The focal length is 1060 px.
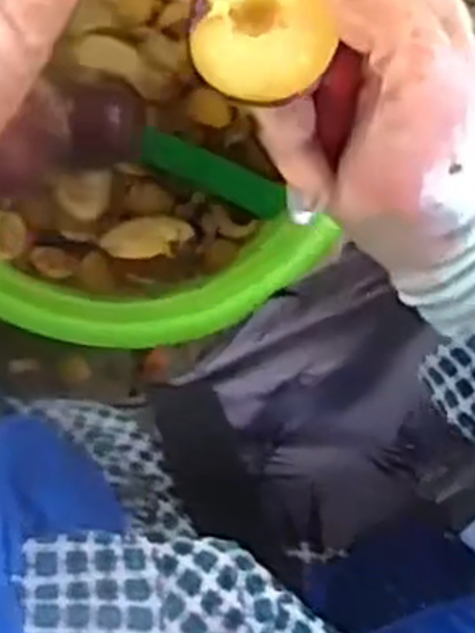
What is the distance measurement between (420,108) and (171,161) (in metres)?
0.28

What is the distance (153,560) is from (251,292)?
0.20 m

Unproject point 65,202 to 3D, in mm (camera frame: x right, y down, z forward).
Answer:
(-95, -63, 580)

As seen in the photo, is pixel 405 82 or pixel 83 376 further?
pixel 83 376

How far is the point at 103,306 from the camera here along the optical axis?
0.55m

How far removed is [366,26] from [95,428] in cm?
23.6

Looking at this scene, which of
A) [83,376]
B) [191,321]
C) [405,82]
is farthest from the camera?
[83,376]

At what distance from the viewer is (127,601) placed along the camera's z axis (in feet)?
1.19

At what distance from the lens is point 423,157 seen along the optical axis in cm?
34.2

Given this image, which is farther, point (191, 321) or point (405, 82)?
point (191, 321)

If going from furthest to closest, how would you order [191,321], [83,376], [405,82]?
[83,376] → [191,321] → [405,82]

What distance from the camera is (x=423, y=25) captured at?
32.2 centimetres

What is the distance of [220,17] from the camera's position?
0.34 metres

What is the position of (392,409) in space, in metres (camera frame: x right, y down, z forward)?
(0.066, 0.039, 0.474)

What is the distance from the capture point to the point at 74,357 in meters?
0.77

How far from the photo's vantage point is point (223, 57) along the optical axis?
34.4 cm

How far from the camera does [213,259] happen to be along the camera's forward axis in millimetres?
606

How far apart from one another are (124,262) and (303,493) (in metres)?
0.16

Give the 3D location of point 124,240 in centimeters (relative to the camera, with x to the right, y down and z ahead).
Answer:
(-6.2, -4.2, 58.2)

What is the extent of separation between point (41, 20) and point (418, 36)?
126 mm

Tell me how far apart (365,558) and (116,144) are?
0.834 ft

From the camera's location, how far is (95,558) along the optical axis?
1.215 ft
